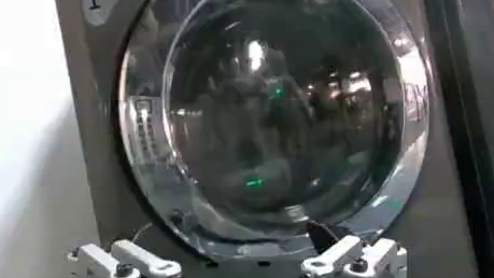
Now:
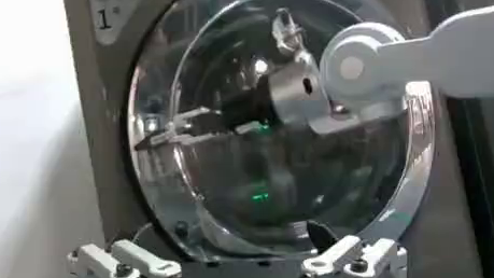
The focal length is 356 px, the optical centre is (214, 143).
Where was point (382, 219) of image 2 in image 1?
[375, 204]
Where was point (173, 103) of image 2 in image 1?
[165, 90]
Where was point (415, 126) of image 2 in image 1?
[410, 114]
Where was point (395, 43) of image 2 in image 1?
moved
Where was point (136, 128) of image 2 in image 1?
[127, 115]
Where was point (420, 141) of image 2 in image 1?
[414, 129]
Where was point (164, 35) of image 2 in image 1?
[154, 16]
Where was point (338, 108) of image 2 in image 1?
moved
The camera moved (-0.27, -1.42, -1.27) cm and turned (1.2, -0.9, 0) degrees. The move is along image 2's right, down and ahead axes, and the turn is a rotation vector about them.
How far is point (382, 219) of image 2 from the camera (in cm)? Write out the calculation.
Match in image 1: (375, 204)
Lens distortion: small
Without the rotation = (375, 204) rotated by (-1.2, 0.9, 0) degrees = (382, 212)
Shift in y = 212 - 219 = -7 px, too small to triangulate
Depth by eye ≈ 68.1 cm
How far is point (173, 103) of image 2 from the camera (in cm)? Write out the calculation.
Match in image 1: (165, 90)
Lens distortion: small
Without the rotation = (165, 90) rotated by (-1.2, 0.9, 0) degrees = (171, 98)
Shift in y = 98 - 103 = -5 px, too small to triangulate
Depth by eye ≈ 63.7 cm
